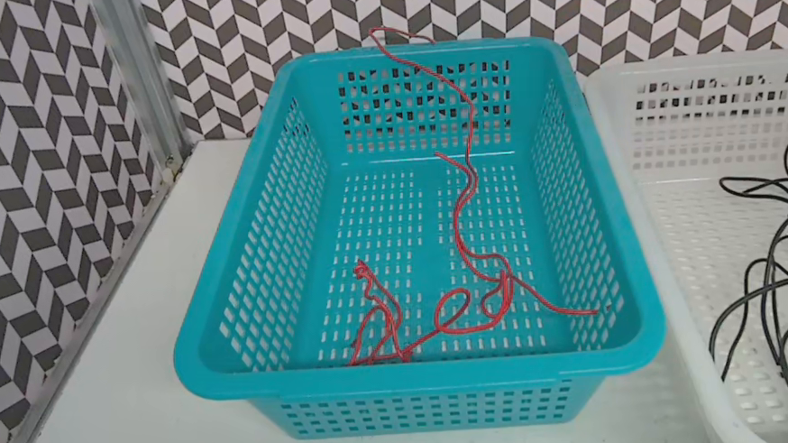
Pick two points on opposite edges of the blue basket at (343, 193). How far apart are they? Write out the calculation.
Actual size ≈ 26.1 cm
Edge pixels: (210, 250), (629, 224)
Size in pixels = √((629 - 210)² + (250 - 224)²) = 420 px
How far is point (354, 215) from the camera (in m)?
0.583
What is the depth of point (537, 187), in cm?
56.6
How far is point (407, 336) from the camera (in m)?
0.464
